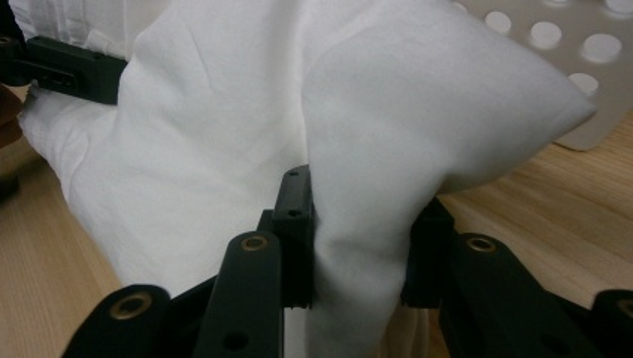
The image puts the point at 99,52 at a depth of 15cm.
Along the camera's viewing axis, the point at 544,175 is 13cm out.
Out of the cloth at pixel 359,246 and the point at 551,148, closest to the camera is the cloth at pixel 359,246.
Measured from the camera, the point at 176,221 is 11cm away.
The point at 172,69 has a depth from the camera of 10cm.
